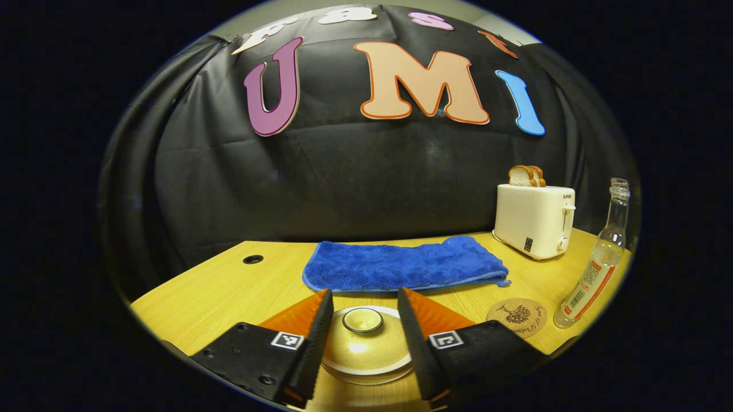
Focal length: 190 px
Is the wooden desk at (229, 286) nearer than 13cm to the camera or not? No
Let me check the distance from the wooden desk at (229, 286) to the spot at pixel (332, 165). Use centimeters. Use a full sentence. The actual distance between the wooden desk at (229, 286) and the spot at pixel (332, 165) is close to 37.6cm.
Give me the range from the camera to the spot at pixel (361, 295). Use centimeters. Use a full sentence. The spot at pixel (361, 295) appears at a camera distance of 23.6cm.
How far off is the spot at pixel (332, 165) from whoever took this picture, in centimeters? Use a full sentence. Relative to the camera, the spot at pixel (332, 165) sits at a depth of 42.3cm.
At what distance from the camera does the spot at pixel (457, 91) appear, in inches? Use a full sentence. From the viewpoint of this photo, the spot at pixel (457, 91) is 13.3in away.
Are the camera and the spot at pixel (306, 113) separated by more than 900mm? No
